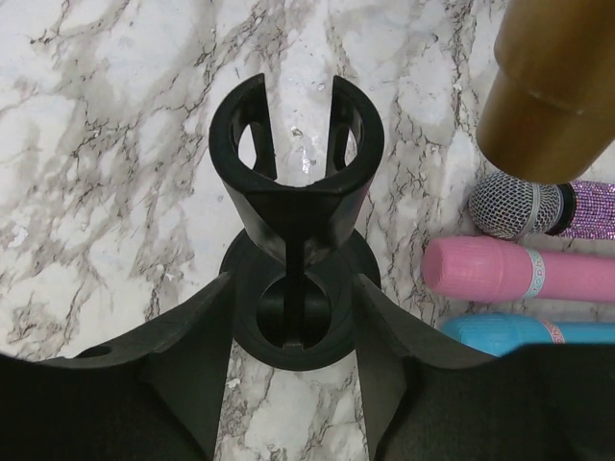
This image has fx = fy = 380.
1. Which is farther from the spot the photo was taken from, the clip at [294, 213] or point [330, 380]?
Point [330, 380].
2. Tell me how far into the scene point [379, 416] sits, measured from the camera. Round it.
About 4 inches.
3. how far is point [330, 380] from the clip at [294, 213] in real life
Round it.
About 8 inches.
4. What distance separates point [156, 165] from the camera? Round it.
About 11 inches.
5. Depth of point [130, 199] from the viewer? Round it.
About 11 inches.
